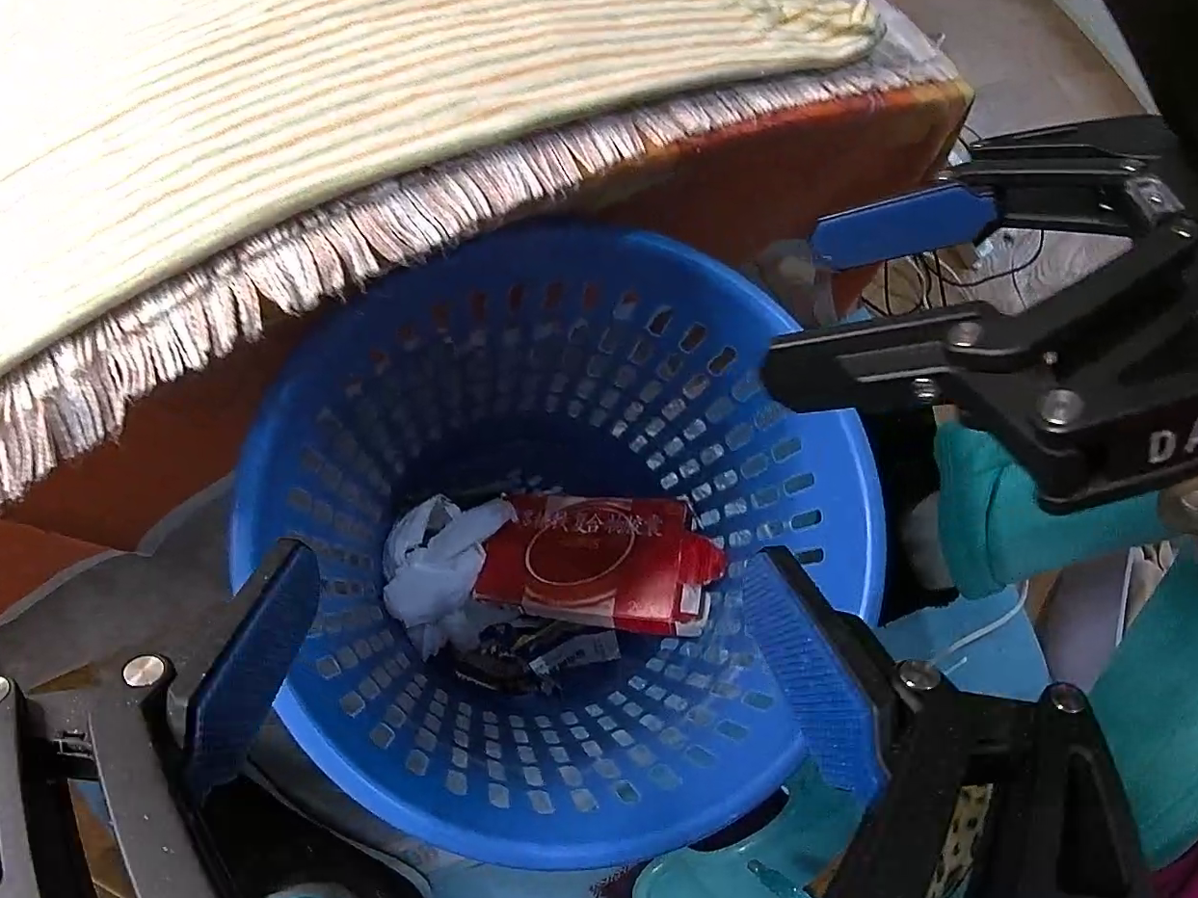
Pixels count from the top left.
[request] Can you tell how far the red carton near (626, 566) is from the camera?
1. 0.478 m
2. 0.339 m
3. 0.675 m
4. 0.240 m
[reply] 2
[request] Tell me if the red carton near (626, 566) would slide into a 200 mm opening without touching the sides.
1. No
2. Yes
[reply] 2
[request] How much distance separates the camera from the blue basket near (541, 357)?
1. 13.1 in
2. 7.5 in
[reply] 1
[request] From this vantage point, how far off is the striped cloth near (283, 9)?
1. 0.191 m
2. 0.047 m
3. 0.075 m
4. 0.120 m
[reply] 1
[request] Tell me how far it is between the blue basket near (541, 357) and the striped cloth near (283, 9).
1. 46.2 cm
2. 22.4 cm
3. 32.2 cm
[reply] 2
